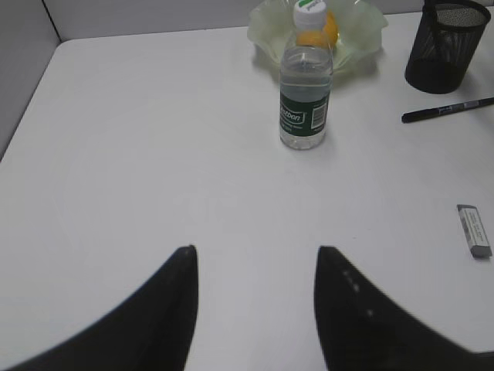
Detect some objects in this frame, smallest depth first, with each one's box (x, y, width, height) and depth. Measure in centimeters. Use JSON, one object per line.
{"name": "small black gray eraser", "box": [457, 205, 35, 53], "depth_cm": 36.9}
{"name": "clear plastic water bottle", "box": [280, 0, 53, 149], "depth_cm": 39.5}
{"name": "black mesh pen holder", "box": [405, 0, 86, 94], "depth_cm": 47.3}
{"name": "black pen", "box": [401, 97, 93, 26], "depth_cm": 49.8}
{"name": "orange fruit", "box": [323, 11, 15, 38], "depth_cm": 58.6}
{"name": "pale green bowl", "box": [248, 0, 139, 73], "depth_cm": 60.0}

